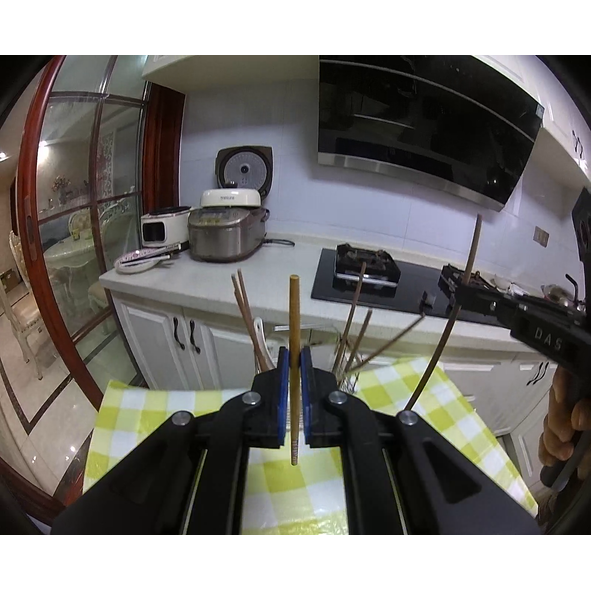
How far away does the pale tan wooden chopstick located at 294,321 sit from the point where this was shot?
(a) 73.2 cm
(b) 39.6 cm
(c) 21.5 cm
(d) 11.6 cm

(d)

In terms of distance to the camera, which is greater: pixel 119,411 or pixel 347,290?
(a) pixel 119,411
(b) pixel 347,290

(b)

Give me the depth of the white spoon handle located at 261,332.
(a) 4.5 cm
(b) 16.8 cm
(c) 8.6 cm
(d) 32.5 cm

(d)

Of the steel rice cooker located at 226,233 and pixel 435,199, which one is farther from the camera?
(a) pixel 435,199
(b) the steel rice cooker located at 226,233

(a)

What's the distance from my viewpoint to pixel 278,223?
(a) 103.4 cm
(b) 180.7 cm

(a)

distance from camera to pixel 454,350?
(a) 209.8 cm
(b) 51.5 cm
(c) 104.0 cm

(b)

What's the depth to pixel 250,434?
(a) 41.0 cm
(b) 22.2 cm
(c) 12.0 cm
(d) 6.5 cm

(d)

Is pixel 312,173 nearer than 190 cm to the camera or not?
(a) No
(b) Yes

(b)

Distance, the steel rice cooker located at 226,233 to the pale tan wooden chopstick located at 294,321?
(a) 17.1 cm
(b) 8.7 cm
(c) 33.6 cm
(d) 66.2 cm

(d)

